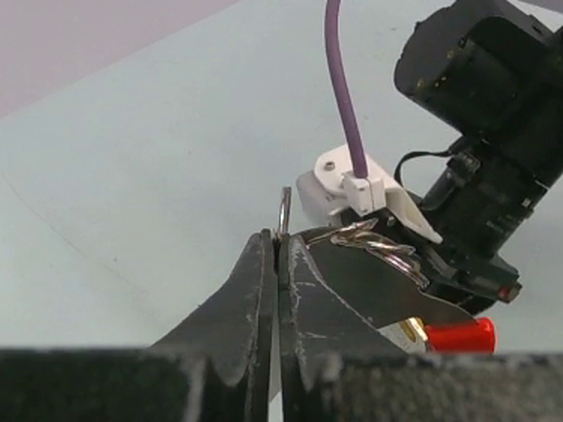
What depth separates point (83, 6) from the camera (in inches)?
27.88

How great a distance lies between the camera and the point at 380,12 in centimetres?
81.5

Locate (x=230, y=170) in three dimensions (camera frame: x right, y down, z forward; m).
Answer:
(-0.052, -0.042, 0.594)

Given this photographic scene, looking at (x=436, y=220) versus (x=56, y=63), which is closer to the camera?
(x=436, y=220)

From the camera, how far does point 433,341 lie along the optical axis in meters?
0.186

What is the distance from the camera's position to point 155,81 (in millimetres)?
725

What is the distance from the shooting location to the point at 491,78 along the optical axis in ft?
1.000

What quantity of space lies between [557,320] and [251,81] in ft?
1.422

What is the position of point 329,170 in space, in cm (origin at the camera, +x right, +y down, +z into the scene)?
(2.7, -2.3, 32.8)

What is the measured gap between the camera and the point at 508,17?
288 mm

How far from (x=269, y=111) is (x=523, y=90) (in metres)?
0.385

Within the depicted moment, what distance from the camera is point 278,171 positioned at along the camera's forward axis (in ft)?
1.930

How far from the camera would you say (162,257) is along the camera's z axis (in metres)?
0.517

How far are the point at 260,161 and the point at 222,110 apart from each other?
0.106m

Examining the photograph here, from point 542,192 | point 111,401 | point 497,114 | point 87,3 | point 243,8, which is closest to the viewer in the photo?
point 111,401

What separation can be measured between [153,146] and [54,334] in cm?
24.0

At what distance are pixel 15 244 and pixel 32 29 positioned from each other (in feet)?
0.936

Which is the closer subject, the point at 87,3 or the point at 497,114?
the point at 497,114

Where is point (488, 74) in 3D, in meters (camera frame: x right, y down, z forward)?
(0.109, -0.072, 0.303)

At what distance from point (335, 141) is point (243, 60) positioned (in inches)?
8.10

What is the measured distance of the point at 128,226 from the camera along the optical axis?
0.548 metres

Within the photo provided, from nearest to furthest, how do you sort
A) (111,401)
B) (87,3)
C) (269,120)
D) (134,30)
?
1. (111,401)
2. (269,120)
3. (87,3)
4. (134,30)

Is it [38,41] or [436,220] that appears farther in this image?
[38,41]
